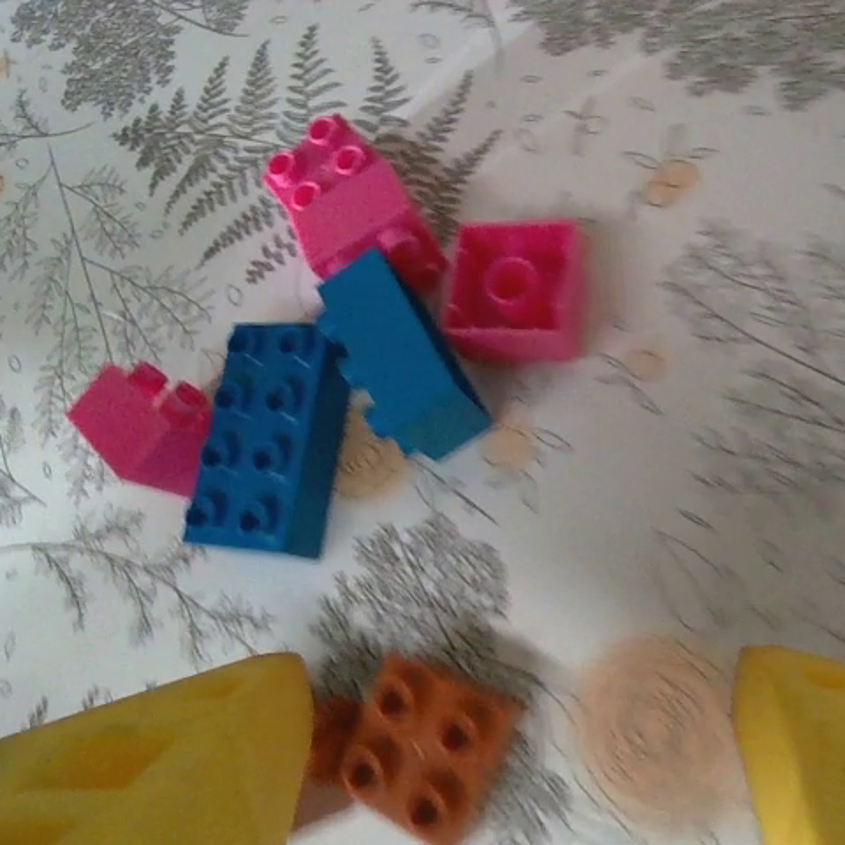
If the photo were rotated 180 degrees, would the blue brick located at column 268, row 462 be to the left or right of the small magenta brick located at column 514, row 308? right
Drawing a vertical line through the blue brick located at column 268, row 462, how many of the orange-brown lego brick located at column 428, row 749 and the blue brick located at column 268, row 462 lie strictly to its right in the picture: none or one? one
